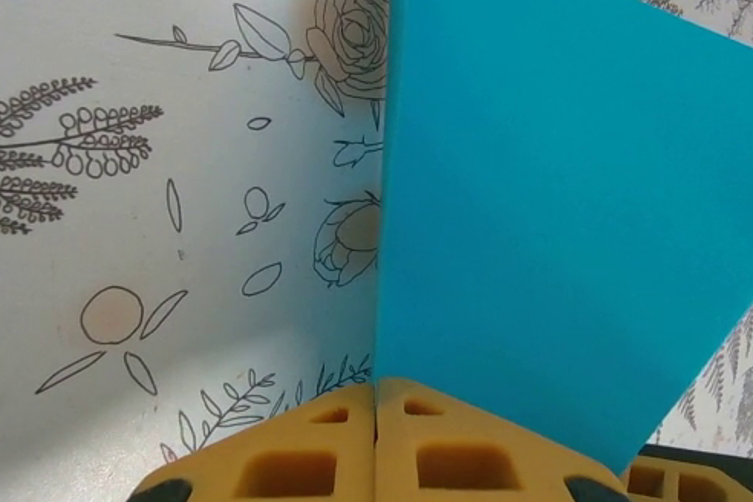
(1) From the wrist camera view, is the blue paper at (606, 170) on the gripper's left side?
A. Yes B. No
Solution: B
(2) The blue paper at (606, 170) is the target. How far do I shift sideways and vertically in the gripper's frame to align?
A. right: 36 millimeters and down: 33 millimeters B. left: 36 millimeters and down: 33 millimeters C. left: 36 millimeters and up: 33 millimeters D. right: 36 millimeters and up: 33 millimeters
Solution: D
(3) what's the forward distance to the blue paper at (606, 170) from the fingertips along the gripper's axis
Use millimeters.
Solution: 18 millimeters.
